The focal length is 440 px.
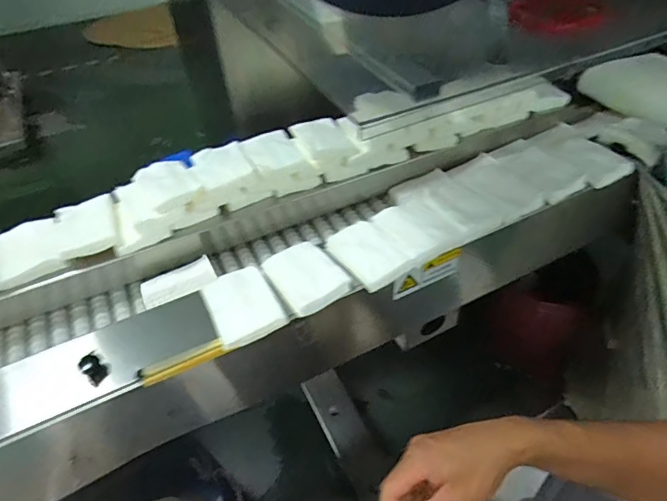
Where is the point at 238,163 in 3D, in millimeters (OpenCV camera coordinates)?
(-140, -127, 647)

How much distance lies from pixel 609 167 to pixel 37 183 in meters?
2.477

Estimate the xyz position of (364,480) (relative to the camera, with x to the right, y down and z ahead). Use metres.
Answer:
(0.080, 0.592, 1.138)

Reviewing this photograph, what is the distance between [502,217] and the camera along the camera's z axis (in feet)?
1.993

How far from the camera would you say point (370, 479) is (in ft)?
3.723

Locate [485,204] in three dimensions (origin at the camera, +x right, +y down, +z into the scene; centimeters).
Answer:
(21.4, -6.5, 62.1)

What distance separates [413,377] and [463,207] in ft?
2.842

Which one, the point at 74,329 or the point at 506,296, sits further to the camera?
the point at 506,296

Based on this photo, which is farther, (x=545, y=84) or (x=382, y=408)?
(x=382, y=408)

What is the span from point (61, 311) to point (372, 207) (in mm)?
497

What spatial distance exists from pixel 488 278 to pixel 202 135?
1.582m

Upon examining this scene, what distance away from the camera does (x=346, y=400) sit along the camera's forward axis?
1224mm

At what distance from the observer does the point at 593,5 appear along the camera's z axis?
1.804 feet

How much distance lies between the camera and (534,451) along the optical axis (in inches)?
16.44

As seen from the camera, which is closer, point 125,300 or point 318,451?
point 125,300

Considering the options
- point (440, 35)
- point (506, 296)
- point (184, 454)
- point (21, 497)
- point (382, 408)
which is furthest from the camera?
point (382, 408)

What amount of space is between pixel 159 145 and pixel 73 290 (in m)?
1.770

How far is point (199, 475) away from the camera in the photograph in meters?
0.884

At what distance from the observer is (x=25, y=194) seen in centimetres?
225.0

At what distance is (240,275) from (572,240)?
0.784 meters

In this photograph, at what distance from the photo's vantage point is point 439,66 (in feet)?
2.223

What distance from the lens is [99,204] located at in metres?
0.621

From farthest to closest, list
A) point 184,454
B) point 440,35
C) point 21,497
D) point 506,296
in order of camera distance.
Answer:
point 506,296 → point 184,454 → point 21,497 → point 440,35
